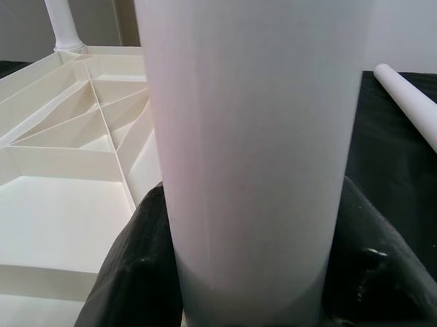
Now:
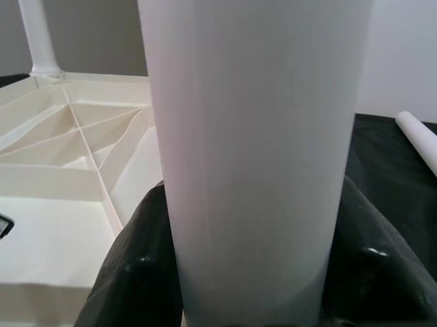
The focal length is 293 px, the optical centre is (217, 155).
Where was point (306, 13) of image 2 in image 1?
out of view
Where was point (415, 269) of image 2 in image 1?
on the gripper
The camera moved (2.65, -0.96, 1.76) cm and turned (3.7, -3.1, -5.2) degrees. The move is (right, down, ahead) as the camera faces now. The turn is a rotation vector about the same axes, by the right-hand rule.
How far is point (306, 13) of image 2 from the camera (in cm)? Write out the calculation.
Match in image 1: out of view, so can't triangulate
Estimated depth ≈ 4.8 cm
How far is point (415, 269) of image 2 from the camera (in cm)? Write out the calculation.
Match in image 1: it moves with the camera, so can't triangulate
Estimated depth ≈ 5.5 cm
